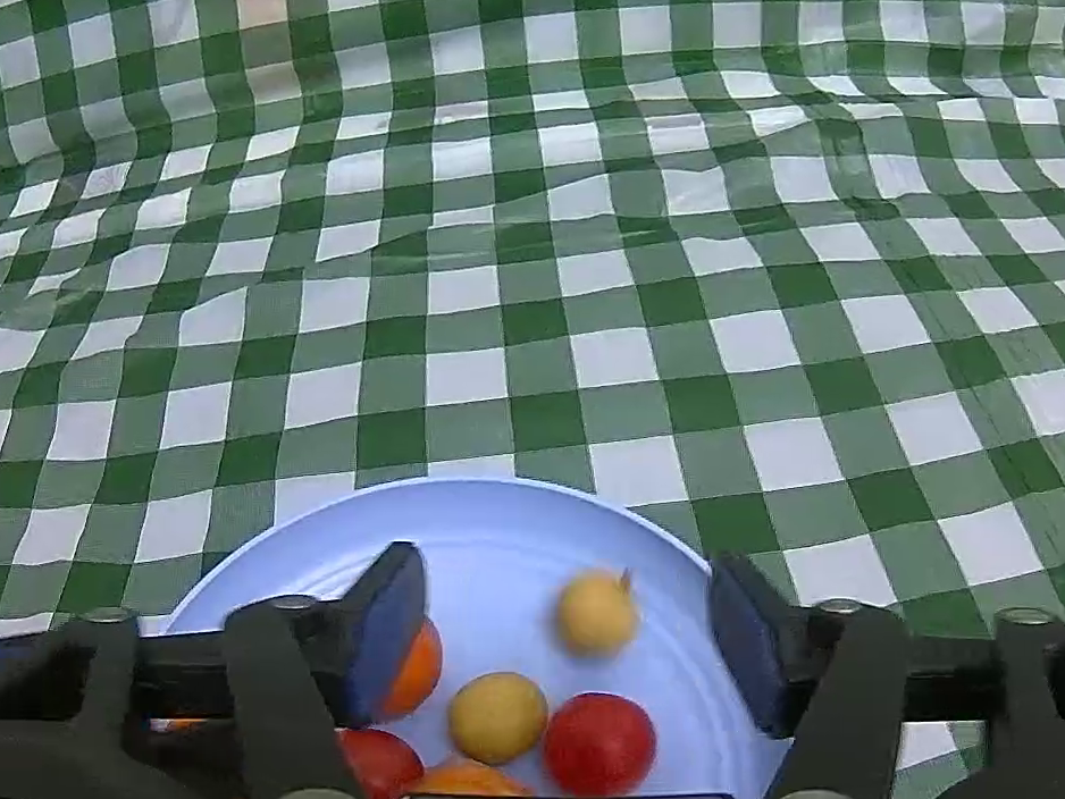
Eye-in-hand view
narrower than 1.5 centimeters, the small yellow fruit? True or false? False
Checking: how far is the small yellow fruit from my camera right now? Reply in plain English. That's 25.0 centimeters.
